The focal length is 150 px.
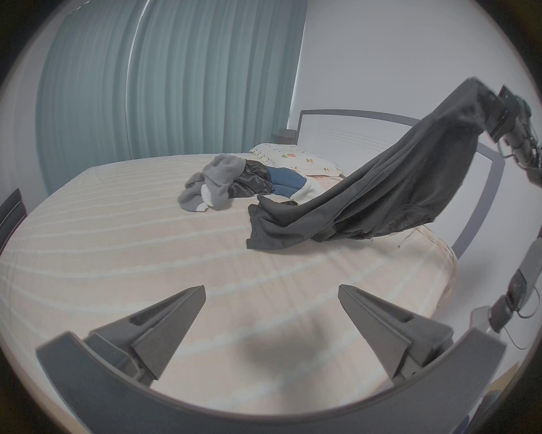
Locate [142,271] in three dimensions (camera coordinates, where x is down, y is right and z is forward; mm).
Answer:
(103, -235, 206)

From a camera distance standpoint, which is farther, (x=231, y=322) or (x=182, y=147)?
(x=182, y=147)

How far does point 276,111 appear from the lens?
1411 mm

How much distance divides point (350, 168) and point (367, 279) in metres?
0.753

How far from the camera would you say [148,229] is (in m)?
0.297

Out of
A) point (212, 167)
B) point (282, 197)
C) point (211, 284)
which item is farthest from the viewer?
point (282, 197)

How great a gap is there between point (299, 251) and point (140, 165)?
1.078 metres

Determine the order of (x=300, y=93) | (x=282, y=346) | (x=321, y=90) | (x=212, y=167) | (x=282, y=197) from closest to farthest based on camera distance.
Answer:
(x=282, y=346), (x=212, y=167), (x=282, y=197), (x=321, y=90), (x=300, y=93)

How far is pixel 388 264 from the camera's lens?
0.969 ft

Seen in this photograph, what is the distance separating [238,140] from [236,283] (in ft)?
5.020

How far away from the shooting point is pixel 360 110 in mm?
665

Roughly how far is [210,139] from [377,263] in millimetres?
1604

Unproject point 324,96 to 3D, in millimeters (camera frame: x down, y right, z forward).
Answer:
(-947, 428, 911)

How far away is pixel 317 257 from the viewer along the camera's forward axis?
30.3 cm

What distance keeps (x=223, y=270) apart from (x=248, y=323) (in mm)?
104

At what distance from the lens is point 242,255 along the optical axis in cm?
28.4

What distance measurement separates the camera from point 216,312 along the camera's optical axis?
0.184m

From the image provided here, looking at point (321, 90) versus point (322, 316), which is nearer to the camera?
point (322, 316)

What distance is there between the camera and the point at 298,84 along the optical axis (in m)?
1.183

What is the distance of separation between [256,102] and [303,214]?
5.115 ft

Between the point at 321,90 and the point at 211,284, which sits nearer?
the point at 211,284

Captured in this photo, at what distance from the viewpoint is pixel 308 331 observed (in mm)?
174

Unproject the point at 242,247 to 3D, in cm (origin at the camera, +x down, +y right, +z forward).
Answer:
(6.7, -5.8, 30.2)
